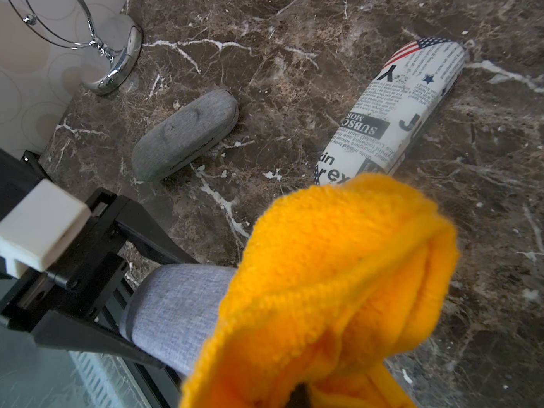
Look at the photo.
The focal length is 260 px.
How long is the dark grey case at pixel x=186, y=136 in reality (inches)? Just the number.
6.5
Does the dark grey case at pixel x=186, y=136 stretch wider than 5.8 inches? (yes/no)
No
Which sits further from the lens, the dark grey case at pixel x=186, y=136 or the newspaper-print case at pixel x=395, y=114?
dark grey case
